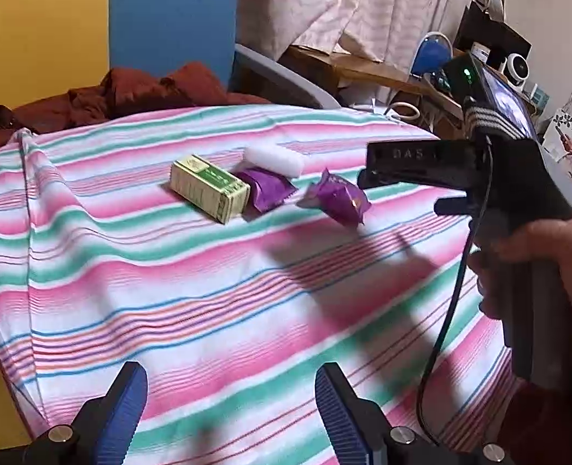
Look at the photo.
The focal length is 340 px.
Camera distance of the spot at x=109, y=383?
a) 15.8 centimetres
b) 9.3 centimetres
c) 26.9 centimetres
a
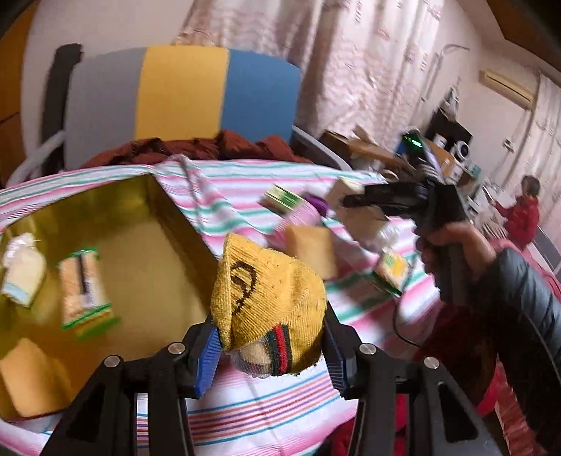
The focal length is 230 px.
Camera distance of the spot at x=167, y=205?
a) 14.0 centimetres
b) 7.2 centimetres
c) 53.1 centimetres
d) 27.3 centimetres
d
